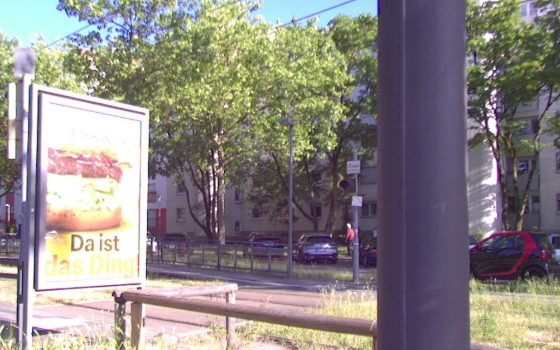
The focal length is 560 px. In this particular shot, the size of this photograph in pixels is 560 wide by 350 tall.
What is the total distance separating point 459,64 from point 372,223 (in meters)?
45.6

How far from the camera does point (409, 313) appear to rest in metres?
9.35

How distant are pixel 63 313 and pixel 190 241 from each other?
9927mm

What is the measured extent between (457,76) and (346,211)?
44.0 metres

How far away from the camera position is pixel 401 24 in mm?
2132

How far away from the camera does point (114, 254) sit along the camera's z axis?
573 cm

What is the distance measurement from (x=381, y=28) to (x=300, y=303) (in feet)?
30.3

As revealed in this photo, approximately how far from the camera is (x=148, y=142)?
6.27 metres

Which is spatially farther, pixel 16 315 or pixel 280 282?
pixel 280 282

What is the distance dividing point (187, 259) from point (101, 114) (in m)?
13.7

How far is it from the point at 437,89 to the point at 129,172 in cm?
458

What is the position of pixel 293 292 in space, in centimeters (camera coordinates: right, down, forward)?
(29, 274, 1323)

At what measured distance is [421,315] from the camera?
8.71 m

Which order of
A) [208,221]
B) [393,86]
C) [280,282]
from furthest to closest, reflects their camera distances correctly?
[208,221] → [280,282] → [393,86]

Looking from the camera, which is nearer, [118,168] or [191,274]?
[118,168]

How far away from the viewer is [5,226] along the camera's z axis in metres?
73.5

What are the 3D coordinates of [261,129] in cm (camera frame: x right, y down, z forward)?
(-108, -241, 3151)

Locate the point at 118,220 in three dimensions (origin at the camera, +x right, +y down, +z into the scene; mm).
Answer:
(-1738, 468, 5819)

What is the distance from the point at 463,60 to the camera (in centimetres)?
204

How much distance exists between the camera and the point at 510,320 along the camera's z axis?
8.70 metres

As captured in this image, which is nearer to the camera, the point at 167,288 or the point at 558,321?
the point at 167,288

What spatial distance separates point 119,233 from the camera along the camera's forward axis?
19.1 ft

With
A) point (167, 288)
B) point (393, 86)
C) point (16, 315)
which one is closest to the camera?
point (393, 86)
